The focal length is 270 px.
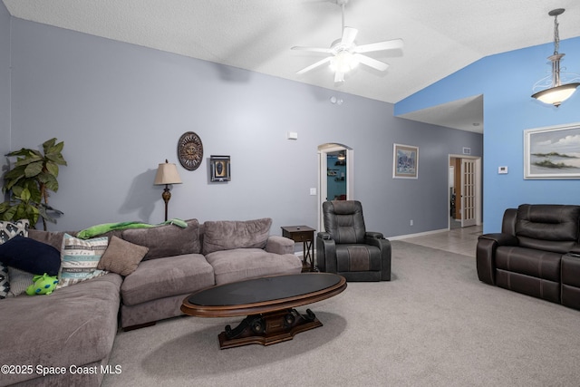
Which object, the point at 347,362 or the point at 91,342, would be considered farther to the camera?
the point at 347,362

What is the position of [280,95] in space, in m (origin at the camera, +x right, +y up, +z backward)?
(-0.16, 1.62, -4.43)

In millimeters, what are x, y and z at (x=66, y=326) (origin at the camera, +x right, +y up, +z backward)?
(-1284, -766, -1537)

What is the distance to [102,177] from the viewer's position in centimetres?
324

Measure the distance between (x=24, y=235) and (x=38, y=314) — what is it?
117cm

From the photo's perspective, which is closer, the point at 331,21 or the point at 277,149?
the point at 331,21

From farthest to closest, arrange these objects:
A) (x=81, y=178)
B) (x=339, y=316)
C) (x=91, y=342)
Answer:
(x=81, y=178)
(x=339, y=316)
(x=91, y=342)

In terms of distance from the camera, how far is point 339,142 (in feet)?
16.8

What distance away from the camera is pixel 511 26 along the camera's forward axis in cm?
346

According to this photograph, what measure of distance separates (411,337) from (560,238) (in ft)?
7.89

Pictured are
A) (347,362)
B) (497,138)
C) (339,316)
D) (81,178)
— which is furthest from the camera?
(497,138)

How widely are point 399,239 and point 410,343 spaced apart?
418cm

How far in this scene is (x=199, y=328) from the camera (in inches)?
93.2

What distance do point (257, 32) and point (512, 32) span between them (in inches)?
134

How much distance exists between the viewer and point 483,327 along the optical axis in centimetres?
232

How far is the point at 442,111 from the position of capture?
551 cm

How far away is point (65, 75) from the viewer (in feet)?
9.99

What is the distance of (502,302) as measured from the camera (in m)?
2.84

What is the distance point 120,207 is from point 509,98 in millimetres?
5778

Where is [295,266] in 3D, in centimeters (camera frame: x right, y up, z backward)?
(7, -83, -305)

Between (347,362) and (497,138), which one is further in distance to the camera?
(497,138)

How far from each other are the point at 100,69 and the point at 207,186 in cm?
187

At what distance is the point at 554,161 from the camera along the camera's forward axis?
3.71m
